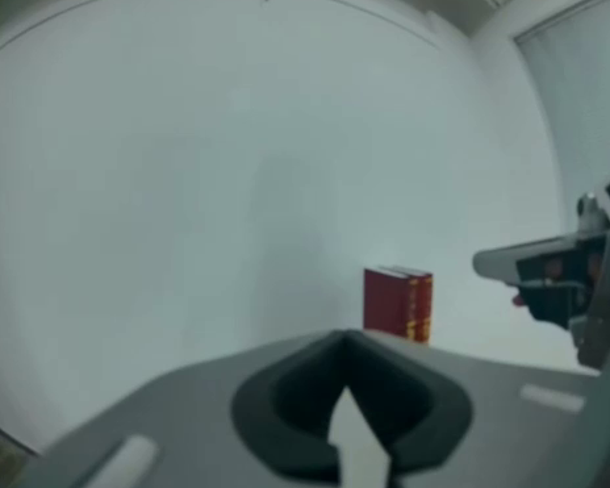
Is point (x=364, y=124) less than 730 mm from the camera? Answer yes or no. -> Yes.
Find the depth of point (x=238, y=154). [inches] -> 18 in.
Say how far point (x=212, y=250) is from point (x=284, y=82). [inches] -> 20 in.
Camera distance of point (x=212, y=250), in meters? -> 0.46 m.
